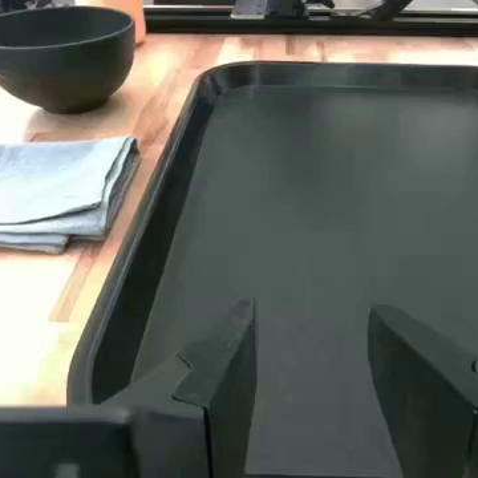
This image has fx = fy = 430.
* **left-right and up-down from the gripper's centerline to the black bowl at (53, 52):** Left 23.3 cm, up 8.9 cm
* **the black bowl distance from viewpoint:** 42.7 cm
